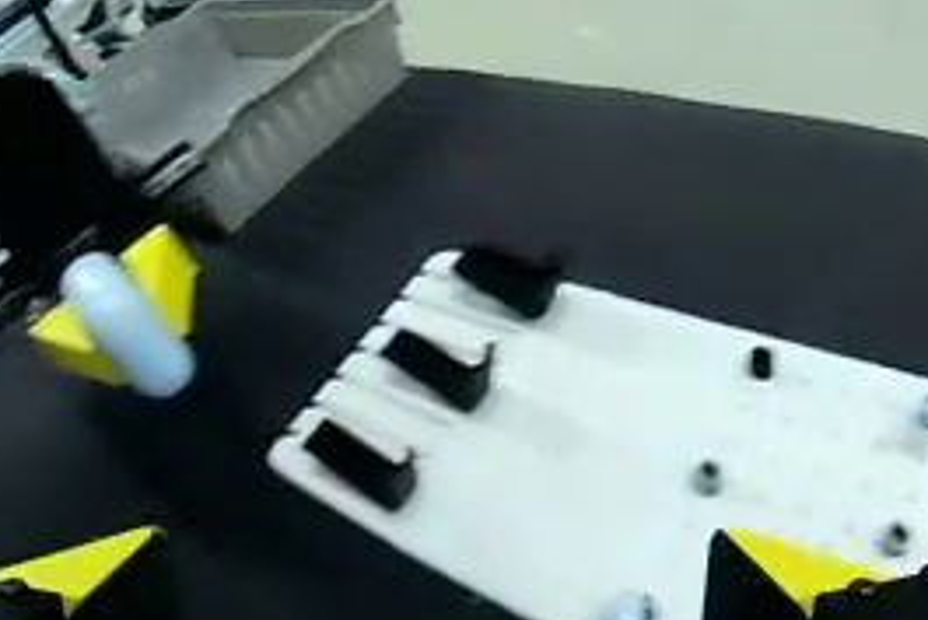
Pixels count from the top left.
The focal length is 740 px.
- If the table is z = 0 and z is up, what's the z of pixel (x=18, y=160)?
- 18.4 cm.
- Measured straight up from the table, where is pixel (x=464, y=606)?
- 0.0 cm.
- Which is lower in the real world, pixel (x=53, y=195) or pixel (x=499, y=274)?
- Pixel (x=499, y=274).
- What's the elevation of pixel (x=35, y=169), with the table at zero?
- 17.5 cm.
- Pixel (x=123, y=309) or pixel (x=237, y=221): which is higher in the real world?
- Pixel (x=123, y=309).
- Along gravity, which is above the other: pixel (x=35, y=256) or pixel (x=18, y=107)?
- Pixel (x=18, y=107).
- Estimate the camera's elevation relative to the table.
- 27.5 cm.
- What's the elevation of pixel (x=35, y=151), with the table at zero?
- 18.2 cm.
